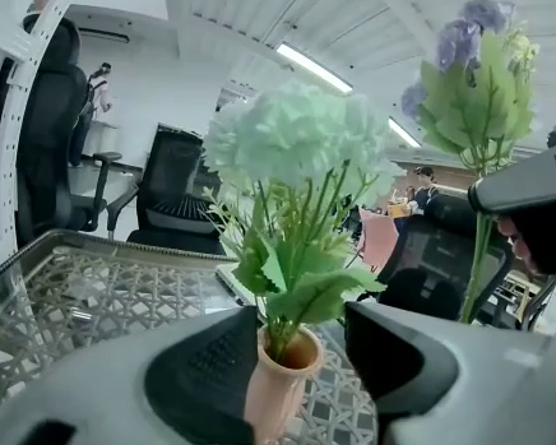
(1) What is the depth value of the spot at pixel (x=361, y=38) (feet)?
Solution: 5.4ft.
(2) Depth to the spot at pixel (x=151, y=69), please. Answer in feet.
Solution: 8.5ft.
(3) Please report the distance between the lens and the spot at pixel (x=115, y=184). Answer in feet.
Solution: 7.9ft.
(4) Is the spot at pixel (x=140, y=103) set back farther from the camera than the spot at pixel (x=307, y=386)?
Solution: Yes.
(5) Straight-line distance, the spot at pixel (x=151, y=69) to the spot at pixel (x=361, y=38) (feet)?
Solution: 11.5ft.
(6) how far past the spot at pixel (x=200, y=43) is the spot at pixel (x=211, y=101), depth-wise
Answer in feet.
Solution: 2.7ft.
